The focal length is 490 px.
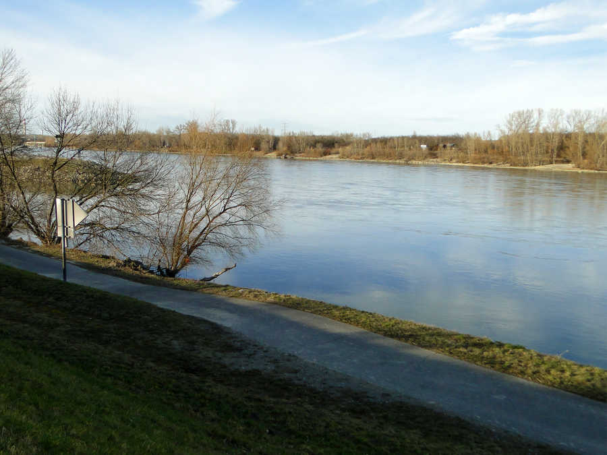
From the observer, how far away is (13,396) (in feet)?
14.6

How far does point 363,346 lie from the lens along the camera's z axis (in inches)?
357

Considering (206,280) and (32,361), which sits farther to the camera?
(206,280)

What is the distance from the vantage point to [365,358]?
8.48 m

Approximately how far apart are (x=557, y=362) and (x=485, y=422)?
3.20m

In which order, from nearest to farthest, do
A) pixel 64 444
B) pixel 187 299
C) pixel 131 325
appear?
pixel 64 444, pixel 131 325, pixel 187 299

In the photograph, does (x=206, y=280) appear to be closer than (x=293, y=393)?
No

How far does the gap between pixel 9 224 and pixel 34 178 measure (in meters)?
2.93

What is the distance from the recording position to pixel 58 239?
23391 millimetres

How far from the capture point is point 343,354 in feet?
28.3

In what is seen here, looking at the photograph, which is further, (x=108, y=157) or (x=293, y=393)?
(x=108, y=157)

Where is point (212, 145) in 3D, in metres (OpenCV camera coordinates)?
(-3.78, -3.43, 20.41)

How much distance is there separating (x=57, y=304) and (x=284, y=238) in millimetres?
14768

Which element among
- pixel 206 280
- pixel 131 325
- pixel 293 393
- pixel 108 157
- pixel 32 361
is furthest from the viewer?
pixel 108 157

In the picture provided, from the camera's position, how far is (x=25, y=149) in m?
21.9

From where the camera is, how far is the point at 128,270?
15.6 m

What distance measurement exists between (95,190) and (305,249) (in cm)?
994

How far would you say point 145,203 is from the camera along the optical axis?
22.9 metres

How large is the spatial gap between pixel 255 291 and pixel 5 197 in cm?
1511

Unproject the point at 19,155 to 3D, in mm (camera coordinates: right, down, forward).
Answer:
(-12686, -3220, 21828)

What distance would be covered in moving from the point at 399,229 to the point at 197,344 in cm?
1978

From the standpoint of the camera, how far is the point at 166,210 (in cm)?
2133

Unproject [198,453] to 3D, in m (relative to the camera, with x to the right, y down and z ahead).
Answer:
(-0.96, 2.06, 4.47)
